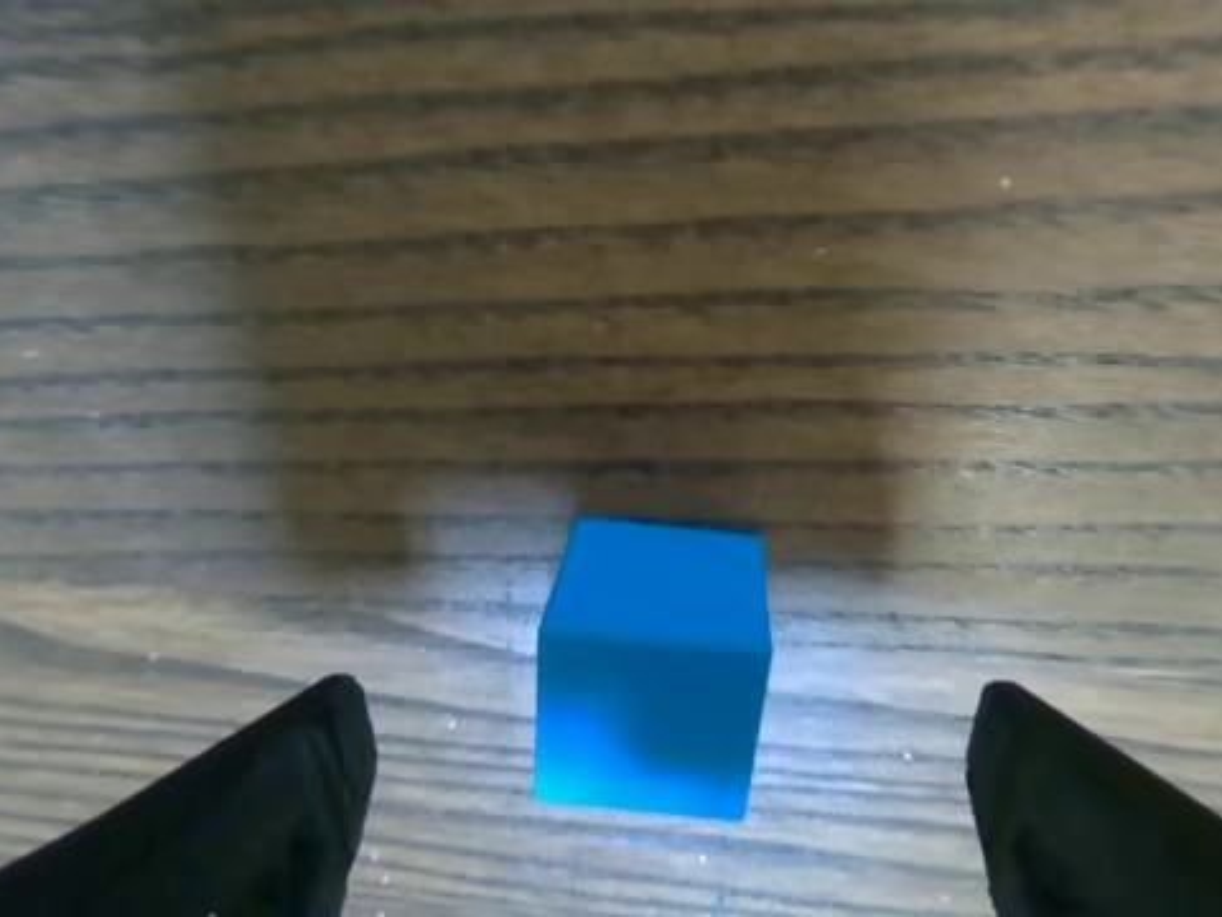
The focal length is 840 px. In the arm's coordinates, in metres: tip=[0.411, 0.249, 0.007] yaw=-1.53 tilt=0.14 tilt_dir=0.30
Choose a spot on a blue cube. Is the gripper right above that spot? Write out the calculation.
Blue cube: at (653, 666)
Spot straight below the gripper: (668, 723)
Error right in the picture: about -0.002 m
Error up in the picture: about 0.010 m
Picture right, in the arm's axes = (cos(yaw), sin(yaw)) = (cos(-1.53), sin(-1.53)) = (0.041, -0.999)
Picture up, in the arm's axes = (-sin(yaw), cos(yaw)) = (0.999, 0.041)
Move = error right * picture right + error up * picture up = -0.002 * (0.041, -0.999) + 0.010 * (0.999, 0.041) = (0.010, 0.002) m
Target = tip + move = (0.411, 0.249) + (0.010, 0.002) = (0.421, 0.251) m
Length of the move = sqrt(0.010^2 + 0.002^2) = 0.010 m
Lined up (within 0.02 m)? 0.010 < 0.02, so yes
